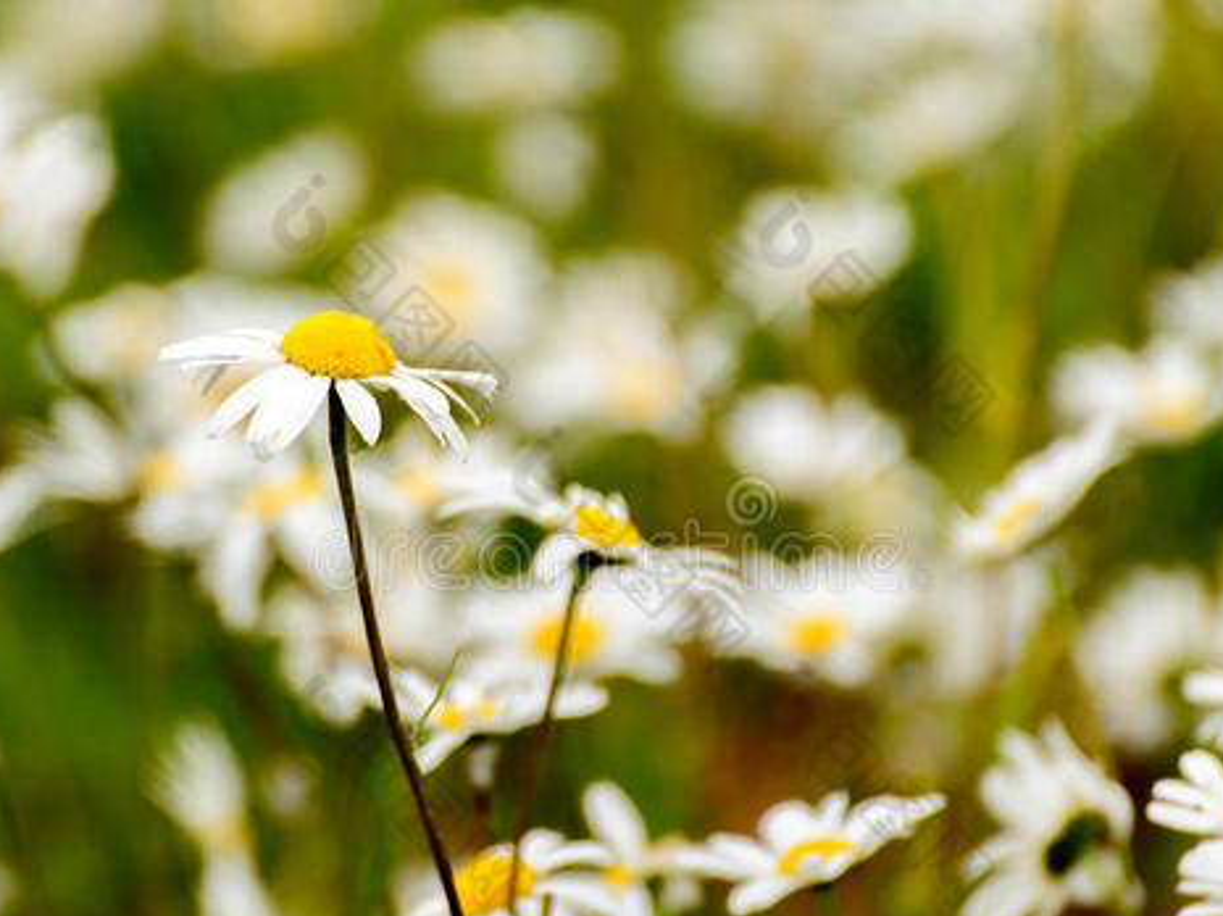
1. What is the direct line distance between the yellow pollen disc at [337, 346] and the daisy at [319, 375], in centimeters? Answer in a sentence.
The estimated distance from the daisy at [319, 375] to the yellow pollen disc at [337, 346] is 0.3 centimeters.
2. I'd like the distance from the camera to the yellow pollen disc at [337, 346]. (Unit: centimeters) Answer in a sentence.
From the viewpoint of this photo, the yellow pollen disc at [337, 346] is 24.4 centimeters away.
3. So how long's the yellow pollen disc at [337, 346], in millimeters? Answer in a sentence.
The span of the yellow pollen disc at [337, 346] along its longest direction is 10 millimeters.
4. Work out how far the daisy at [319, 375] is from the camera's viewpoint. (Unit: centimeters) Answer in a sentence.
The camera is separated from the daisy at [319, 375] by 24.3 centimeters.
